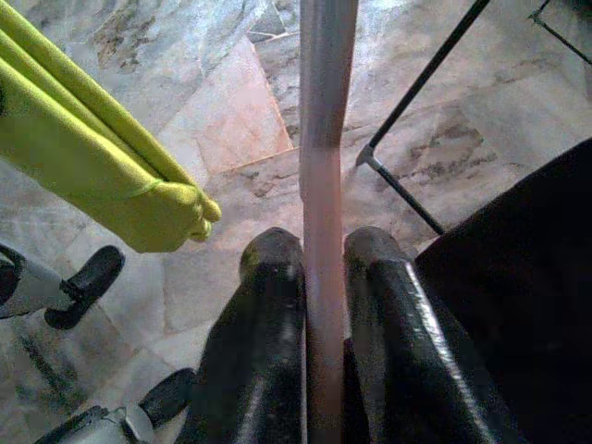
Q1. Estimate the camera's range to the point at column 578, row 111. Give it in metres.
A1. 0.870 m

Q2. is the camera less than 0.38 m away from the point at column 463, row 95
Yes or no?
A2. no

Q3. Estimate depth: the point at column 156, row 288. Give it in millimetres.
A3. 741 mm

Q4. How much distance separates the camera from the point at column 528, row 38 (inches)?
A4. 35.9 in

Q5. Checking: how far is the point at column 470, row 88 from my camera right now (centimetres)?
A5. 87.6 cm

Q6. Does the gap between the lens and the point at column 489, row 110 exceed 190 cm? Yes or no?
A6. no

